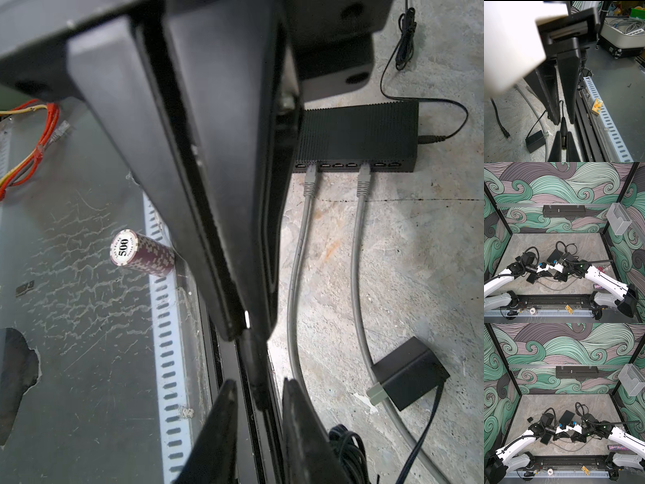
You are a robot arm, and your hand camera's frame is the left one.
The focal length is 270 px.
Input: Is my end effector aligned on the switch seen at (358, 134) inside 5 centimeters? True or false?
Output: false
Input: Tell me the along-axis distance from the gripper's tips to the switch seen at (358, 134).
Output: 251 millimeters
